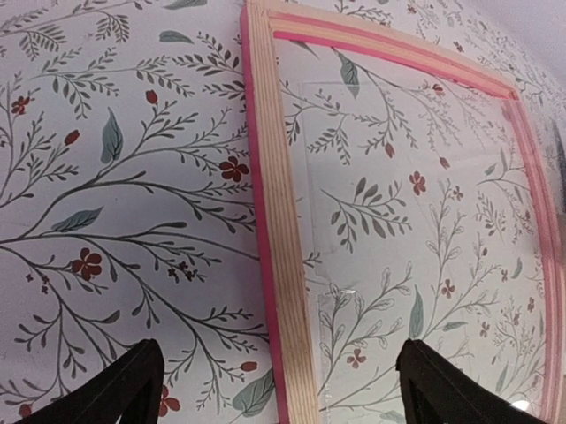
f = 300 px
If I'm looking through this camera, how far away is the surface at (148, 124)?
14.8 centimetres
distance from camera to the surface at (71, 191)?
12.8 centimetres
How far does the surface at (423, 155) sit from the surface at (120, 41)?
22.4 centimetres
